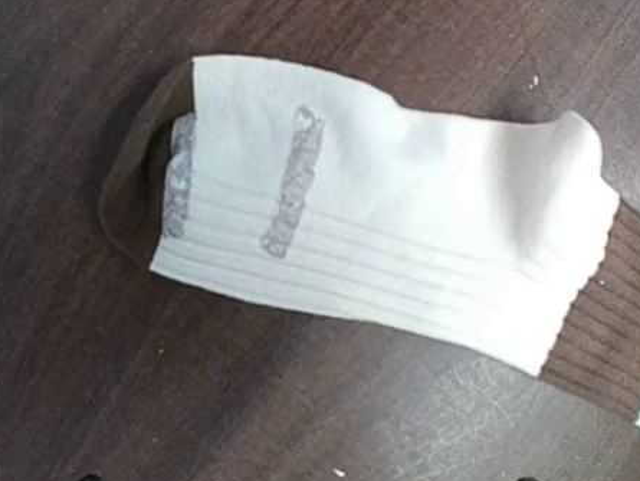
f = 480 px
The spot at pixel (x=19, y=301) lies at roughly 15 centimetres from the camera.
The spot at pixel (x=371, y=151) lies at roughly 15 centimetres from the camera.
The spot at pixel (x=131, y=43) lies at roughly 15 centimetres from the camera.
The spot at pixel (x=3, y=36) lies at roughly 14 centimetres from the camera.
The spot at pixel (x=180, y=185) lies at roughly 14 centimetres from the camera.
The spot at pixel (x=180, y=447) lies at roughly 16 centimetres from the camera.
